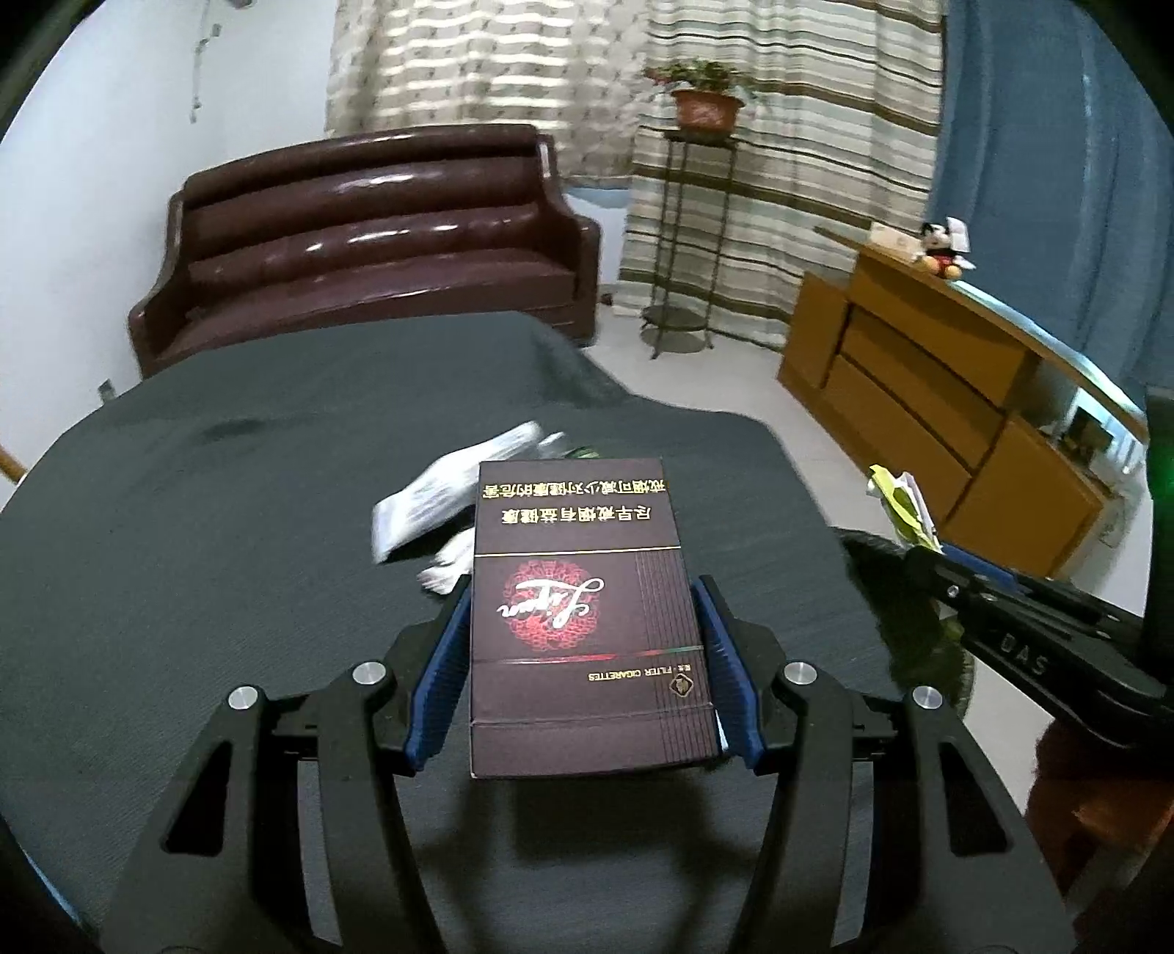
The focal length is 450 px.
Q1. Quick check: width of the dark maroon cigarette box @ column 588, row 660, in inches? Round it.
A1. 2 in

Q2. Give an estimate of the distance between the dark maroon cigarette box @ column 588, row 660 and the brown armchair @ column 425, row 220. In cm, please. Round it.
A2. 209 cm

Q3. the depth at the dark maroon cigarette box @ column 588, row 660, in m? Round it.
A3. 0.09 m

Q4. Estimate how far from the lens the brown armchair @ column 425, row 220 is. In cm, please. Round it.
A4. 168 cm

